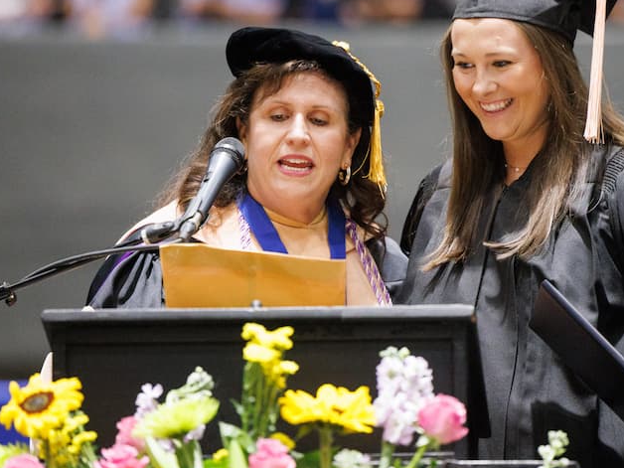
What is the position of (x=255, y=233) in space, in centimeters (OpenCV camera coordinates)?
(-11, 0, 636)

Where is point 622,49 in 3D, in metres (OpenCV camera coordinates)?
(1.32, -0.79, 13.18)

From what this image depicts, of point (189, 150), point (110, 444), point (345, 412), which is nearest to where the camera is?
point (345, 412)

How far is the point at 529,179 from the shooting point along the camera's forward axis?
5994mm

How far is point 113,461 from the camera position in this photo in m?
3.87

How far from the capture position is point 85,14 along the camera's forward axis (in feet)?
45.4

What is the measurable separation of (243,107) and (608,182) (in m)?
0.99

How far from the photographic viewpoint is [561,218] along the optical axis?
572cm

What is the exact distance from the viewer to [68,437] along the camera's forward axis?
4089mm

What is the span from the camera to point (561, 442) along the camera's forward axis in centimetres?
406

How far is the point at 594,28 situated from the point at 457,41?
0.27 meters

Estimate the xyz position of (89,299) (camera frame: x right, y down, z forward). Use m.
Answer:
(-0.44, 0.13, 6.13)

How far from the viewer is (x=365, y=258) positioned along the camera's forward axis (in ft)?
21.5

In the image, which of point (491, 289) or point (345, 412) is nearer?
point (345, 412)

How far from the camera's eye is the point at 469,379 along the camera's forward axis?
4.63 metres

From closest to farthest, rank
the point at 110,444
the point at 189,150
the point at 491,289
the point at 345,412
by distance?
the point at 345,412 < the point at 110,444 < the point at 491,289 < the point at 189,150

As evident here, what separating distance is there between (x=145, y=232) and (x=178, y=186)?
5.47 feet

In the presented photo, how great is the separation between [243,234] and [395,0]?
7264 mm

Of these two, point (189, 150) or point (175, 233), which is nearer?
point (175, 233)

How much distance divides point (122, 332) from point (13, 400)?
1.89 ft

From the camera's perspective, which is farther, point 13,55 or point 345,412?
point 13,55

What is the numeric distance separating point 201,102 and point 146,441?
9324mm

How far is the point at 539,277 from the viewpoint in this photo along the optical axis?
5629 millimetres
